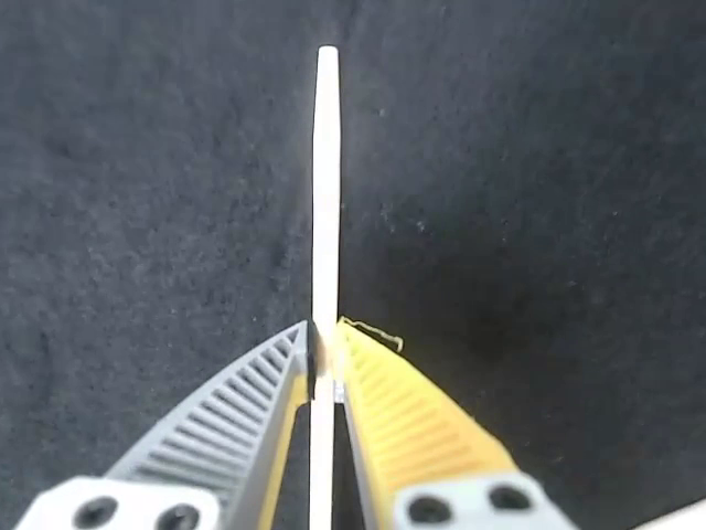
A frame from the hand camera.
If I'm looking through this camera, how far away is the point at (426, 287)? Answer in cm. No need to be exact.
roughly 12 cm
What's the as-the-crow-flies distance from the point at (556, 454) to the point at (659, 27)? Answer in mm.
roughly 106 mm
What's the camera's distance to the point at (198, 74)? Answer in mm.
roughly 104 mm
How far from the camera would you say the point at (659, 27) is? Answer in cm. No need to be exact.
roughly 10 cm
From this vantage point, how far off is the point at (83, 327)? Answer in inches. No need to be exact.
roughly 5 in
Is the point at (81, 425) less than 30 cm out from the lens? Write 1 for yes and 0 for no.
1
